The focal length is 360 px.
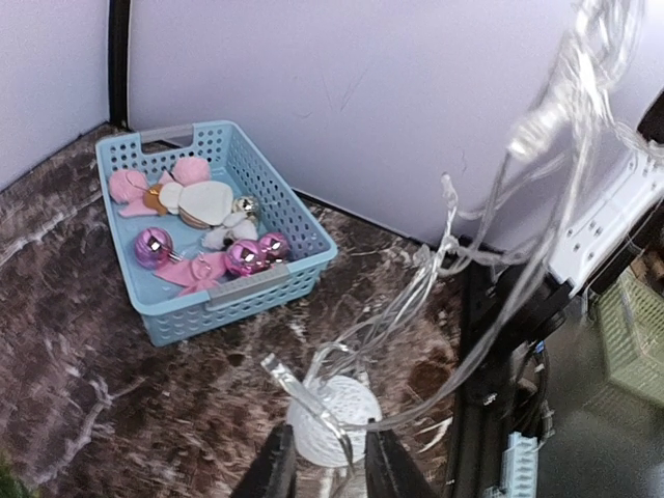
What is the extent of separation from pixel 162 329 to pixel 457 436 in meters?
0.323

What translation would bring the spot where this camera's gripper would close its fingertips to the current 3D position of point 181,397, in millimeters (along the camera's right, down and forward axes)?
(-136, 84, 204)

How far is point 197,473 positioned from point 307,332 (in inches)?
7.52

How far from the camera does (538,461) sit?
32.0 cm

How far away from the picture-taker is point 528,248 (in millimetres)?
571

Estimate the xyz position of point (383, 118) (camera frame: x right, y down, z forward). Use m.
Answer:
(0.092, -0.201, 0.515)

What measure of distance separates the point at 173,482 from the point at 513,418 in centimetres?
38.0

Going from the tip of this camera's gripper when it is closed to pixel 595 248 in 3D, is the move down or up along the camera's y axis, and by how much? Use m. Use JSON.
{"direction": "up", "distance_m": 0.056}

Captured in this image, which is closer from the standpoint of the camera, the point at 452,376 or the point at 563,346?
the point at 452,376

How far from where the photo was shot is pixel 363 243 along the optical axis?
0.514m

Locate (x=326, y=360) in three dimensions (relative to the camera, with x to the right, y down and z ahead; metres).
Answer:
(0.003, 0.116, 0.362)

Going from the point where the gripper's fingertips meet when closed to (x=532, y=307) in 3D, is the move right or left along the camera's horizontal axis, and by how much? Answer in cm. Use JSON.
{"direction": "right", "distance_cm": 21.4}

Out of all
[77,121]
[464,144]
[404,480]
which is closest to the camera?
[404,480]

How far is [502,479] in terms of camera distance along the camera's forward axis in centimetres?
29.8

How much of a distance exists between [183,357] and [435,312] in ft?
1.036

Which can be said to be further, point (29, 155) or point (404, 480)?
point (29, 155)

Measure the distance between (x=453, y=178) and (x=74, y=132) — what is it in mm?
699

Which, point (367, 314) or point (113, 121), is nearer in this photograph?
point (367, 314)

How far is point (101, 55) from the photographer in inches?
20.31

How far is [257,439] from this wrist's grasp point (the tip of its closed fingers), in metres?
0.238

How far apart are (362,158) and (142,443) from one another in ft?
1.645

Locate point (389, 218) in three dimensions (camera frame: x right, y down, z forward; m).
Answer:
(0.118, -0.057, 0.624)

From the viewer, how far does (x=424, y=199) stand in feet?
1.900

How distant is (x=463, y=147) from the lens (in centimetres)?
50.1

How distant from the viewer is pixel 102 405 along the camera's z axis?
265 mm

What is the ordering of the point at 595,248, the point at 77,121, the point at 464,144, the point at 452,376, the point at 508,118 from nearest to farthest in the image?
the point at 595,248, the point at 452,376, the point at 508,118, the point at 464,144, the point at 77,121

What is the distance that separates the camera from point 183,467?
252 mm
